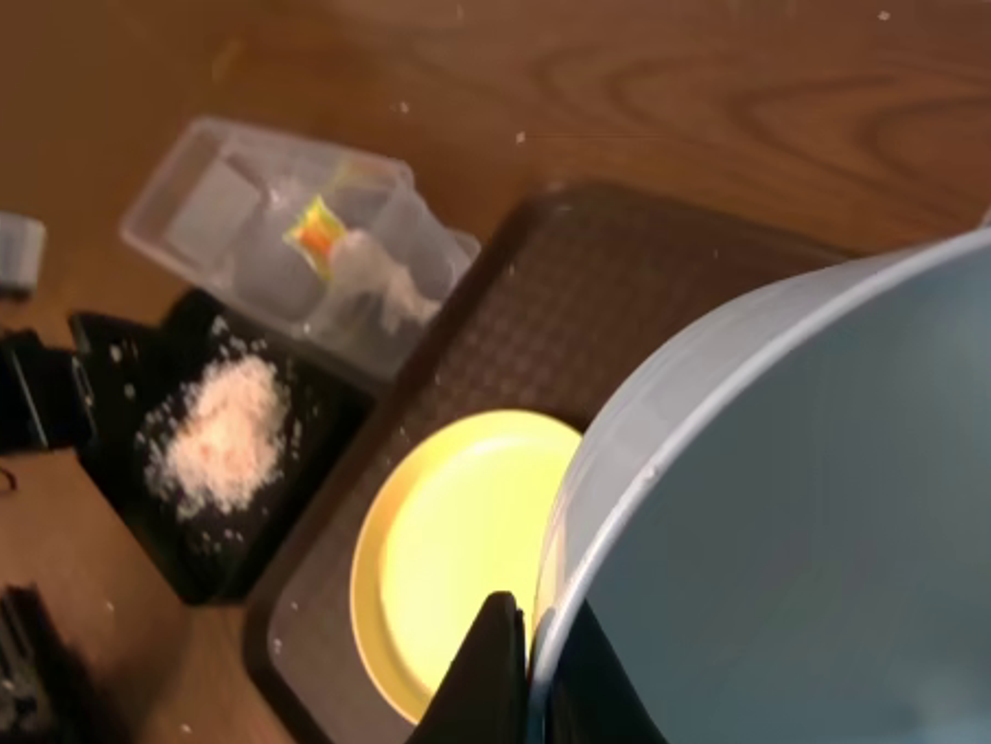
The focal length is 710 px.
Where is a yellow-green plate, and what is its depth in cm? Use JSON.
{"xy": [462, 506], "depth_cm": 44.9}
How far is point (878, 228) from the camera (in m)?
0.397
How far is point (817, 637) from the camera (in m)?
0.136
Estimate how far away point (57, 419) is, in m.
0.361
